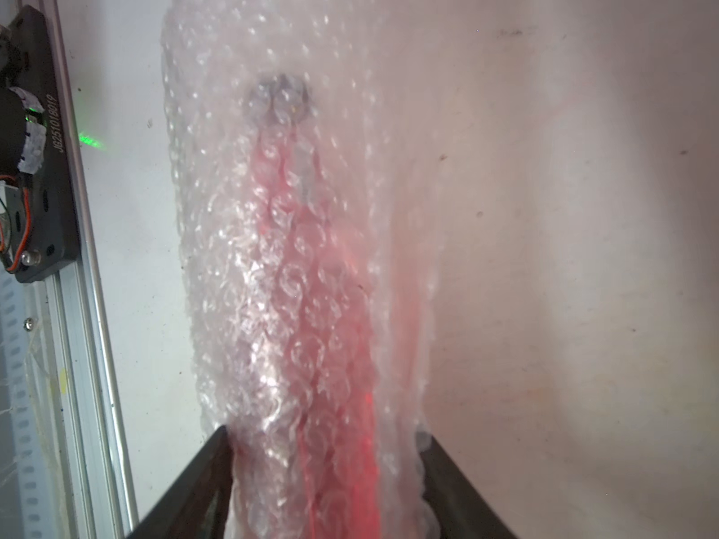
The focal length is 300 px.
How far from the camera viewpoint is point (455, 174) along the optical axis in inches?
4.93

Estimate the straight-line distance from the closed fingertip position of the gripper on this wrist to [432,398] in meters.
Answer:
0.05

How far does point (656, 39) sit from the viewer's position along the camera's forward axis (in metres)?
0.11

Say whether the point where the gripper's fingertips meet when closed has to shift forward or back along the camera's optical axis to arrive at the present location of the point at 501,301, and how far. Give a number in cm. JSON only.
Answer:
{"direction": "forward", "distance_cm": 2.5}

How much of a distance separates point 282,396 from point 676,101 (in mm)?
147

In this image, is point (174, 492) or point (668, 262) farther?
point (668, 262)

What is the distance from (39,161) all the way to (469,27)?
0.919 ft

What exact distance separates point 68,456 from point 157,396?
0.329 feet

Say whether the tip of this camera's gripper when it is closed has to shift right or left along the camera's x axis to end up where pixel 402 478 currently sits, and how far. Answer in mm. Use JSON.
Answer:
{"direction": "right", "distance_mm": 22}

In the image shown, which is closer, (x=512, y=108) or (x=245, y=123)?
(x=245, y=123)

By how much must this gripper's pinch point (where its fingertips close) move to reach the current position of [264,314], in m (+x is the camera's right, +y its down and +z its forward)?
(-0.016, -0.039, -0.015)

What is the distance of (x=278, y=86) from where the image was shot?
0.272 feet

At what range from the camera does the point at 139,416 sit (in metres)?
0.17

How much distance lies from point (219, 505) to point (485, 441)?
0.10m

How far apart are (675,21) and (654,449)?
0.13m

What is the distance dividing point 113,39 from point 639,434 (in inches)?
13.31

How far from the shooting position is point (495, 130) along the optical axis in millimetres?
122

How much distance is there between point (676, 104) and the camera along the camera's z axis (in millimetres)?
108

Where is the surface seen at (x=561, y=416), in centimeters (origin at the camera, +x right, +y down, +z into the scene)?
(7.0, 4.8, 11.5)

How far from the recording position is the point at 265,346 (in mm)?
79

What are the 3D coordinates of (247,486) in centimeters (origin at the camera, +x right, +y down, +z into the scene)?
(-3.0, 5.3, 7.6)

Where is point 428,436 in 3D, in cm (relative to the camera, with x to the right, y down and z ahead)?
(1.9, 4.4, 8.8)

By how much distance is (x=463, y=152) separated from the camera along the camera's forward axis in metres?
0.12

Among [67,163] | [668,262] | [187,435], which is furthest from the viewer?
[67,163]

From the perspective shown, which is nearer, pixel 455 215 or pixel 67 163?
pixel 455 215

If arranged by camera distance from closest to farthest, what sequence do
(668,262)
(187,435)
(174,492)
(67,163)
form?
(174,492), (668,262), (187,435), (67,163)

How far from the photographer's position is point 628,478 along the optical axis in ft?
0.36
